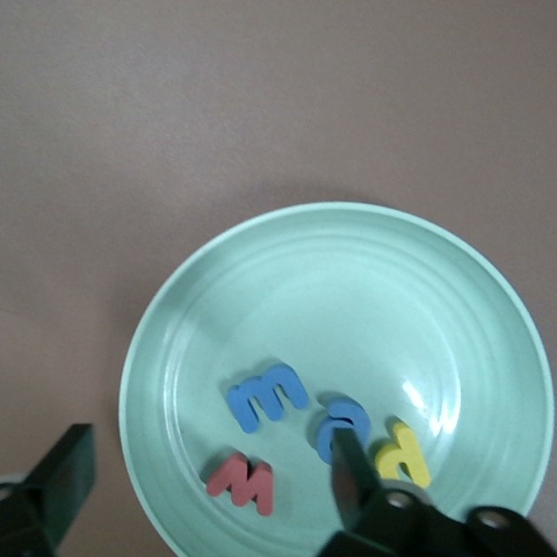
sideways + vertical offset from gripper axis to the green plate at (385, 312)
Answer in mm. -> Right 83 mm / up 42 mm.
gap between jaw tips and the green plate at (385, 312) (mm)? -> 113 mm.
